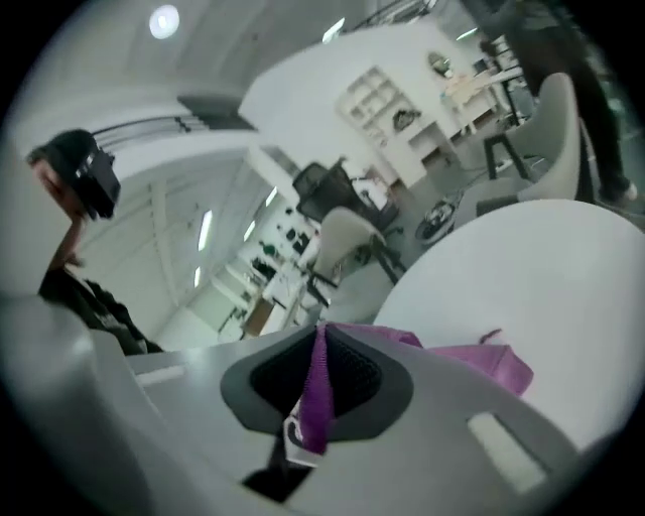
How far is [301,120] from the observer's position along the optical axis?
2195 mm

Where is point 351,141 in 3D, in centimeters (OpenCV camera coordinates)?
(46.4, -190.5, 226.5)

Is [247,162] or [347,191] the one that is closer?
[347,191]

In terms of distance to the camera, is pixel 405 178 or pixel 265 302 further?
pixel 265 302

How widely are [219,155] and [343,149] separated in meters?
1.969

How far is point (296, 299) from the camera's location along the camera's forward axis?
4.482ft

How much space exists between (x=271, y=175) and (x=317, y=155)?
998mm

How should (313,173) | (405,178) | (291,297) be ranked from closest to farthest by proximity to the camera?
(313,173) → (291,297) → (405,178)

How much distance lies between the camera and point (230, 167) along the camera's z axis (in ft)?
8.000

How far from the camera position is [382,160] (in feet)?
7.674

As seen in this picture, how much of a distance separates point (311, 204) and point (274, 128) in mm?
2466

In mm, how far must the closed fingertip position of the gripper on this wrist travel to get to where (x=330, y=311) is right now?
739

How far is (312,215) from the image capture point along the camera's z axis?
1.229 m

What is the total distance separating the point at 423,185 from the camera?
5.587 feet

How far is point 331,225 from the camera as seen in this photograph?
0.882 metres

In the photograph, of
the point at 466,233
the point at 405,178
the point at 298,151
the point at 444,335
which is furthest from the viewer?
the point at 298,151

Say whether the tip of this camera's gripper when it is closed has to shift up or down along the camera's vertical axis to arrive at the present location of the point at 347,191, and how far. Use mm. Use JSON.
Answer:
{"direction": "up", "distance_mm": 539}

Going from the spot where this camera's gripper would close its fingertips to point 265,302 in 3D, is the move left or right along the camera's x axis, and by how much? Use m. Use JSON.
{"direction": "left", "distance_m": 1.240}

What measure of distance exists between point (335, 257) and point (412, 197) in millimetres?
1513

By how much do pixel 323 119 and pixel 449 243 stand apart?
116.13 inches

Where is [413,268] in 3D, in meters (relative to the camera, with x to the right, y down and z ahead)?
(0.178, 0.031, 0.279)

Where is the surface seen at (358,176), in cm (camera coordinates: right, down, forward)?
(40.9, -91.1, 170.1)

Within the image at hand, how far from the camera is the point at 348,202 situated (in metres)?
1.212

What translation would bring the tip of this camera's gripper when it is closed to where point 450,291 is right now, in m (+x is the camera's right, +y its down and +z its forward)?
(0.203, 0.007, 0.087)

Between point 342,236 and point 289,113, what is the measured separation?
2.808 meters

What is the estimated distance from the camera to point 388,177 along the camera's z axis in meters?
2.491

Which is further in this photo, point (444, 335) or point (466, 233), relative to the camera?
point (466, 233)
